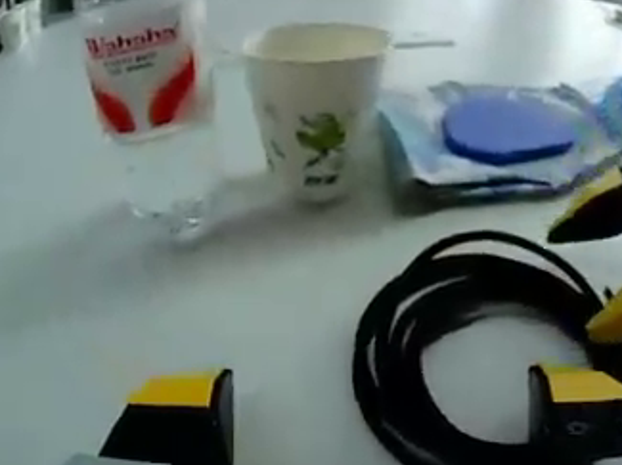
in the frame, does the blue lid sit left or right of the paper cup?
right
Does the paper cup come in narrower than 10 centimeters?
yes
Thinking about the paper cup, would the blue lid need to go farther away from the camera or closer to the camera to end up in the same spot?
closer
